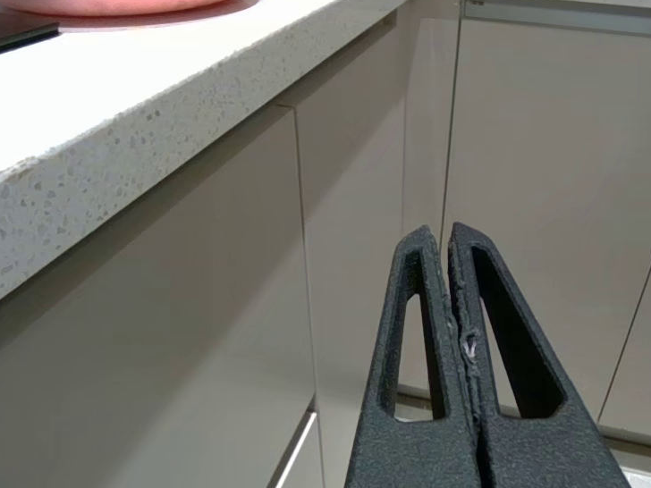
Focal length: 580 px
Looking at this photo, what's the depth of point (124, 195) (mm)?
roughly 250 mm
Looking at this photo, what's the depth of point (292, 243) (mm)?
roughly 493 mm
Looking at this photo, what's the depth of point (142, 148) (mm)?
roughly 256 mm
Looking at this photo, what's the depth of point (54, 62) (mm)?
roughly 292 mm
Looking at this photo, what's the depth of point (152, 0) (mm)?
roughly 361 mm
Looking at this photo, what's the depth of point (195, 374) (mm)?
roughly 372 mm
